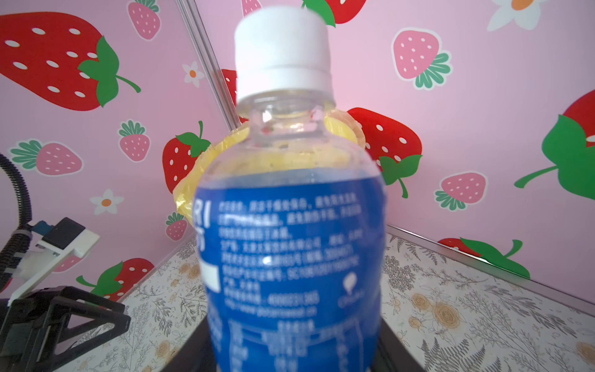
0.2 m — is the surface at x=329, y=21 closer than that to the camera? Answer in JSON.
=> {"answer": false}
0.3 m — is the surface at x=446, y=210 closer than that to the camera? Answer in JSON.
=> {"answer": false}
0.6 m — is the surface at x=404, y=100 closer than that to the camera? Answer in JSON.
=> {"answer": true}
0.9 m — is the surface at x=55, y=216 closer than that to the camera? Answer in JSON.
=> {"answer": true}
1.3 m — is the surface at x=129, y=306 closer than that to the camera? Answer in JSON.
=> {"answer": true}
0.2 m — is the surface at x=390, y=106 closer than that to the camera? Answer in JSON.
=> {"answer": false}
